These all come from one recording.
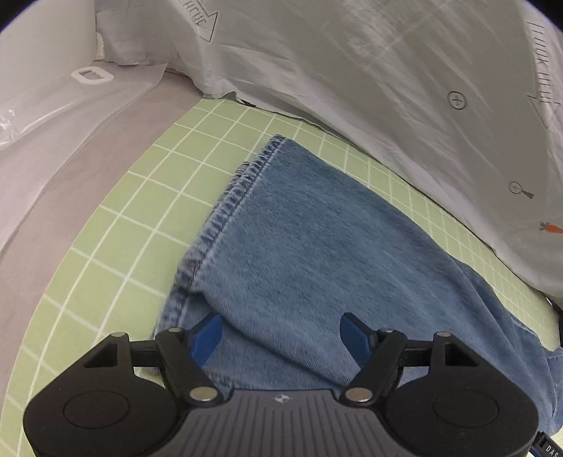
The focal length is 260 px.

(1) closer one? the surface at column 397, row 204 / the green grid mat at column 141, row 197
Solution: the green grid mat at column 141, row 197
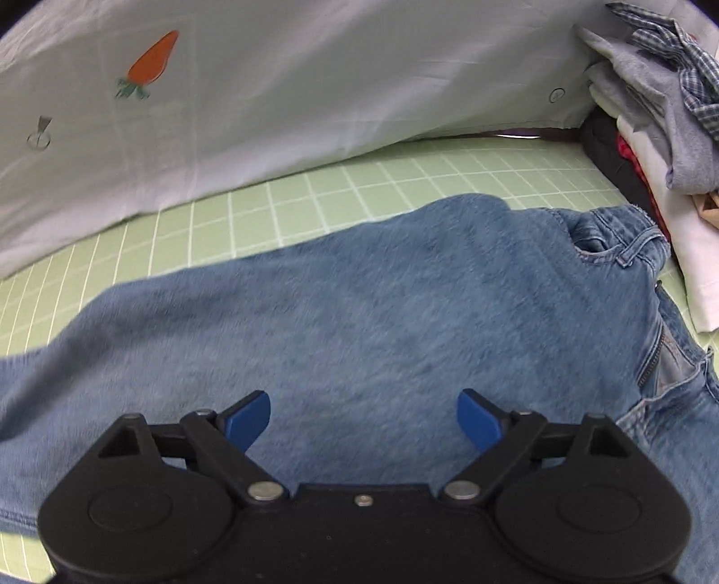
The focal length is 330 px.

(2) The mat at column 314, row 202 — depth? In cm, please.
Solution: 27.7 cm
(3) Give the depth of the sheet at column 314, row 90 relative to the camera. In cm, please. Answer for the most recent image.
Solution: 24.0 cm
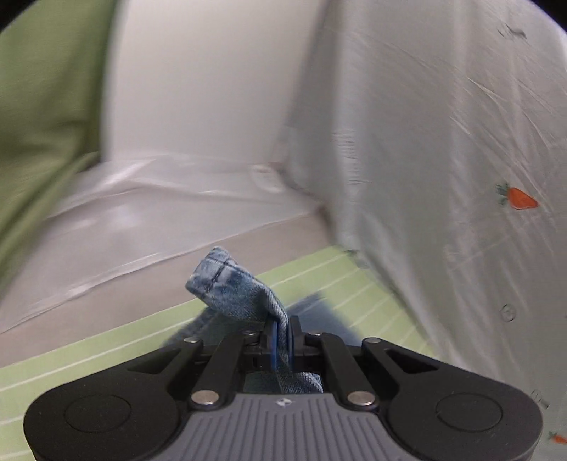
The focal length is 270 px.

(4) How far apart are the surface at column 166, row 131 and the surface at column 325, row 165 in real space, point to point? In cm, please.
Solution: 32.0 cm
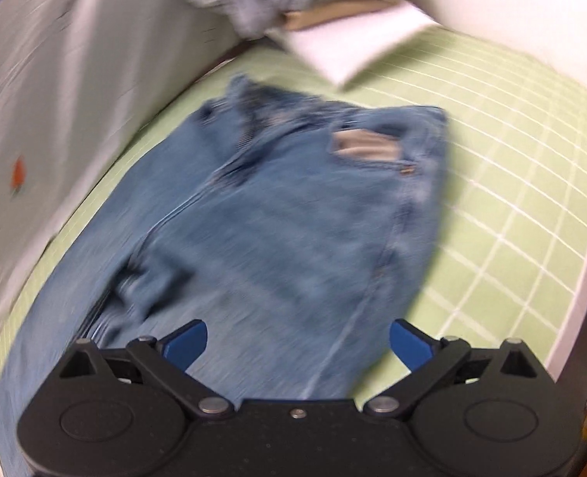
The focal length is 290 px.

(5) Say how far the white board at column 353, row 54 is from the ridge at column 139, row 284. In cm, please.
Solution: 35.6 cm
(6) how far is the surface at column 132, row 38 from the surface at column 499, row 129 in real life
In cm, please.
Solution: 53.5 cm
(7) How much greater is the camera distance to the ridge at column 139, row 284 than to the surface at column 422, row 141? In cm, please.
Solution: 3.2 cm
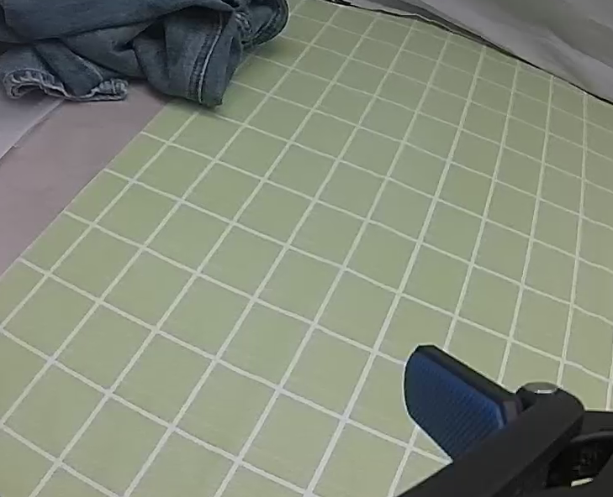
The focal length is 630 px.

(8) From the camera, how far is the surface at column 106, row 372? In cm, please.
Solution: 31.3 cm
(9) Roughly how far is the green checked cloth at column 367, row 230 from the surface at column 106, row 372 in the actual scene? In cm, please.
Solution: 19.0 cm
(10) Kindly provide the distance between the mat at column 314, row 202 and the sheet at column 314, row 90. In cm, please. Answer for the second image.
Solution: 10.2 cm
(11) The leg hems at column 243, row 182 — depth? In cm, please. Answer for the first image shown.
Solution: 22.5 cm
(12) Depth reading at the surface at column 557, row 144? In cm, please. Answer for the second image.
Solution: 39.0 cm
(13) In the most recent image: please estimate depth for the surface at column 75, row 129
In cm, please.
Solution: 42.8 cm
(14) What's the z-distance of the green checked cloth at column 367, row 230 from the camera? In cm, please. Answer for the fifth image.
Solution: 40.9 cm
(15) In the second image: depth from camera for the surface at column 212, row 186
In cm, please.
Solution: 28.0 cm
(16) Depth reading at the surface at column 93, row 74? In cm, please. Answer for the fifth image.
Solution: 44.5 cm
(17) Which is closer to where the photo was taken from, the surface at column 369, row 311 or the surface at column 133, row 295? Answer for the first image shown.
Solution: the surface at column 133, row 295
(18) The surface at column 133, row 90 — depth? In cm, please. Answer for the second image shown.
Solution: 17.5 cm
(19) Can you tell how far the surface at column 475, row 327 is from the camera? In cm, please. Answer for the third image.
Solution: 35.6 cm
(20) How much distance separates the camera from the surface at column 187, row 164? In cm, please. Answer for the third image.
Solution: 43.8 cm
